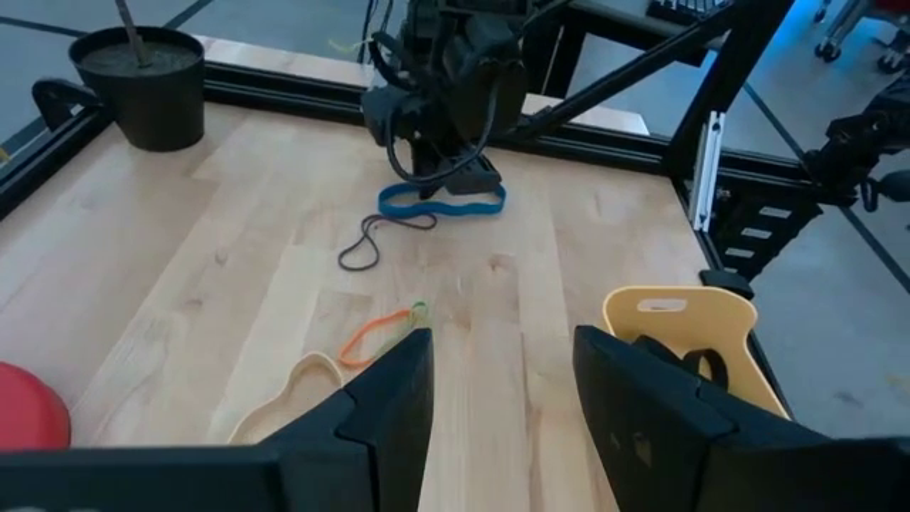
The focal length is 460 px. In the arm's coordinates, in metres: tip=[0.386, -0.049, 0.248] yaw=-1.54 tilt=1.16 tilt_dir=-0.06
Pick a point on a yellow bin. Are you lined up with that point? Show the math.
Yellow bin: at (693, 317)
Going straight down, the gripper lands: below the image
Error right in the image ≈ 0.234 m
Error up in the image ≈ 0.188 m
Image right, in the arm's axes = (cos(yaw), sin(yaw)) = (cos(-1.54), sin(-1.54)) = (0.031, -1.000)
Image up, in the arm's axes = (-sin(yaw), cos(yaw)) = (1.000, 0.031)
Move = error right × image right + error up × image up = 0.234 × (0.031, -1.000) + 0.188 × (1.000, 0.031) = (0.195, -0.228) m
New position = tip + move = (0.386, -0.049) + (0.195, -0.228) = (0.581, -0.277) m
Distance to move = √(0.195² + (-0.228)²) = 0.300 m
Lined up (within 0.02 m)? 0.300 ≥ 0.02, so no
